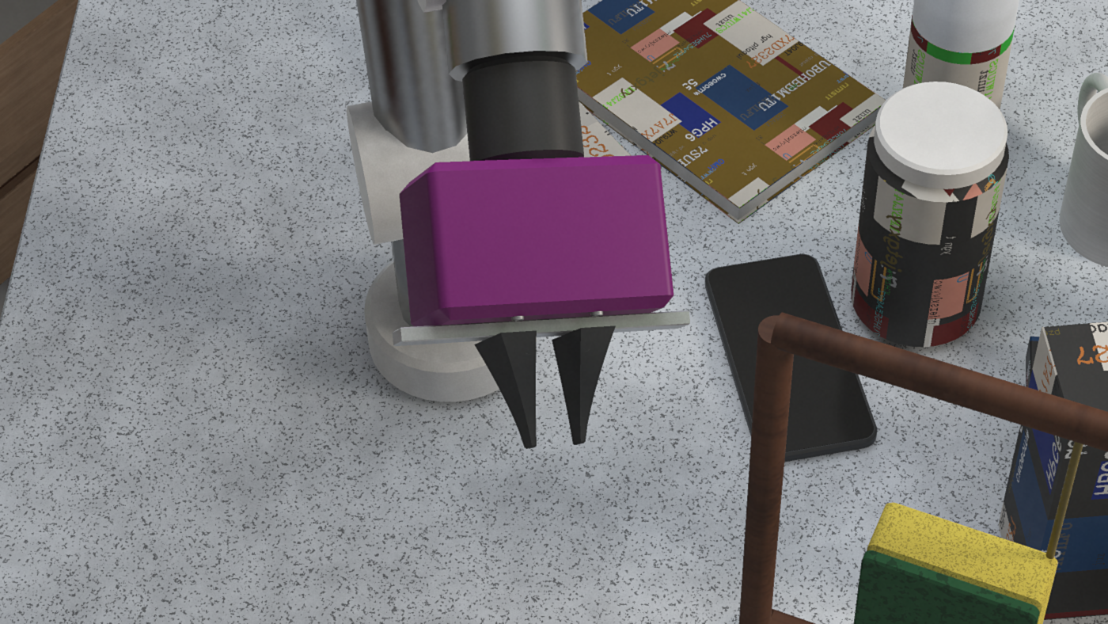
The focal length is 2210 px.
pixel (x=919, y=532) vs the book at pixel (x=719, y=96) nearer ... Pixel (x=919, y=532).
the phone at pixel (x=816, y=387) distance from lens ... 126 centimeters.
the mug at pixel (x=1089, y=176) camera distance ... 129 centimeters.
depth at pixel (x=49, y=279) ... 134 centimeters.
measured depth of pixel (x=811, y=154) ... 137 centimeters.
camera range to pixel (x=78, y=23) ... 149 centimeters.
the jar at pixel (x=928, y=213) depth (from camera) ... 120 centimeters.
